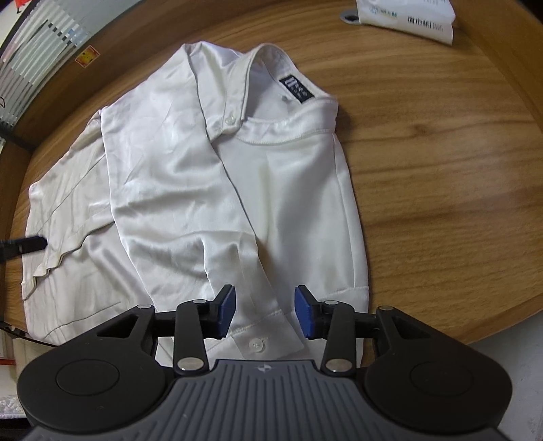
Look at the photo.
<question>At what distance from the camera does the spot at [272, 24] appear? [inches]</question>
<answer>13 inches</answer>
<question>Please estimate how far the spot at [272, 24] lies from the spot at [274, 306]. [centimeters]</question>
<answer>43 centimeters</answer>
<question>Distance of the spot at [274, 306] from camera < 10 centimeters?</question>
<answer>No</answer>
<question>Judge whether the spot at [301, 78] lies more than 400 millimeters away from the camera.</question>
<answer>No</answer>
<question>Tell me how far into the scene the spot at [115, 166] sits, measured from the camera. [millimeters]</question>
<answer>320 millimeters</answer>
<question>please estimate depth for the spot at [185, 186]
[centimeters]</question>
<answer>26 centimeters</answer>
